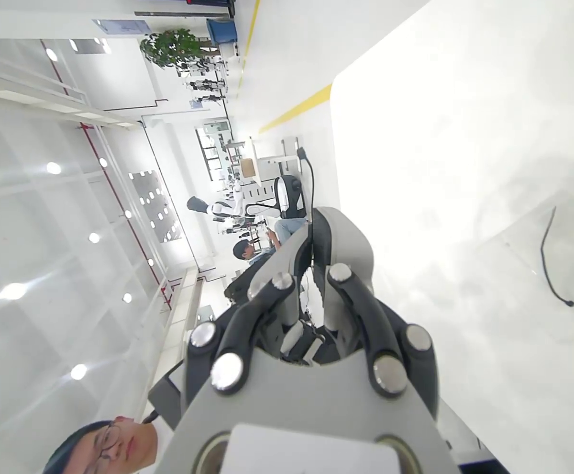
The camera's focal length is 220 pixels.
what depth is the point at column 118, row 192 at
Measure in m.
6.12 meters

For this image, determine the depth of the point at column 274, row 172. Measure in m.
3.17 meters

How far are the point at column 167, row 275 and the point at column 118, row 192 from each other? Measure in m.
2.65 meters

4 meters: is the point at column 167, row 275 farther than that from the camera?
yes

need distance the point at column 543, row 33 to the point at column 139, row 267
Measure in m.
7.39 meters

